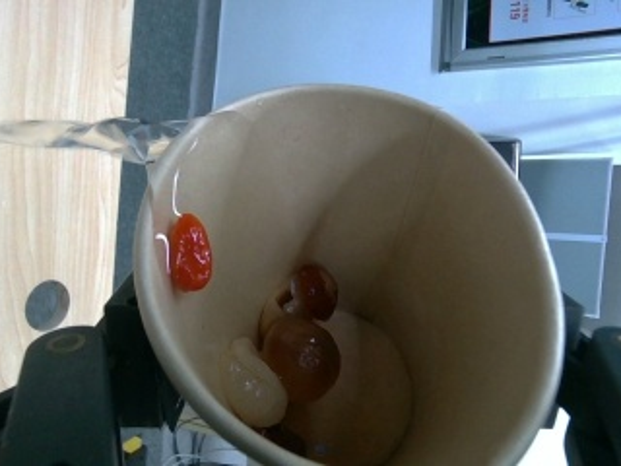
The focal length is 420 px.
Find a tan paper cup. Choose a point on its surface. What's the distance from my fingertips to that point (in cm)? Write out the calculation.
Where the fingertips would meet: at (319, 257), depth ≈ 11.2 cm
Tan paper cup: at (330, 175), depth ≈ 11.8 cm
Forward = object depth - fingertip depth = 11.8 - 11.2 = 0.6 cm
Right of the fingertips ≈ 0.4 cm
Down from the fingertips ≈ -2.2 cm
Distance = √(forward² + right² + down²) = √(0.6² + 0.4² + (-2.2)²) = 2.3 cm
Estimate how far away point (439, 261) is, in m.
0.11
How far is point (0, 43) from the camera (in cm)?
35.3
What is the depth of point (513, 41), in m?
1.24
